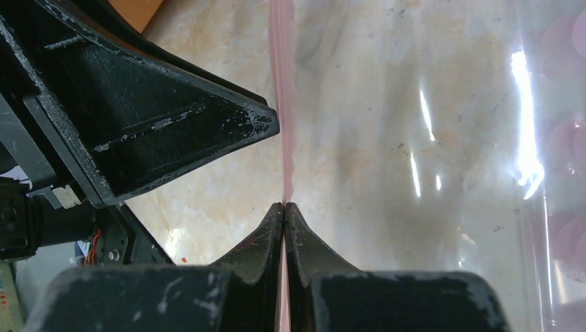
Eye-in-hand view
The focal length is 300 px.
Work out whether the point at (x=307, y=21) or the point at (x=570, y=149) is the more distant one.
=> The point at (x=307, y=21).
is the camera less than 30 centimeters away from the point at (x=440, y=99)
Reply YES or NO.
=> YES.
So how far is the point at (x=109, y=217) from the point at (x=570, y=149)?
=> Around 42.2 centimeters.
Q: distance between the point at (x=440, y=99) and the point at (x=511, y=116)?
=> Around 3.2 centimeters.
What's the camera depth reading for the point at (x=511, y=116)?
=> Around 13.6 centimeters.
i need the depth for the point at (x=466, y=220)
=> Around 14.7 centimeters.
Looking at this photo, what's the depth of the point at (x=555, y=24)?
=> Around 12.6 centimeters.
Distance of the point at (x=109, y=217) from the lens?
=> Around 36.2 centimeters.
